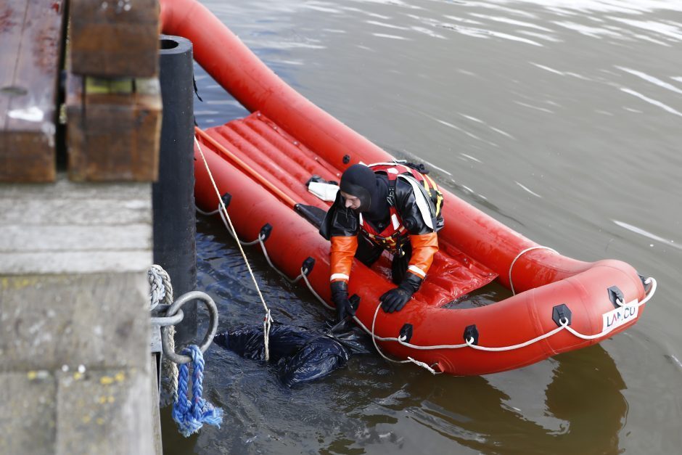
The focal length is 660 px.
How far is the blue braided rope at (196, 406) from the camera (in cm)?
249.8
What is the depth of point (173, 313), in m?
2.25
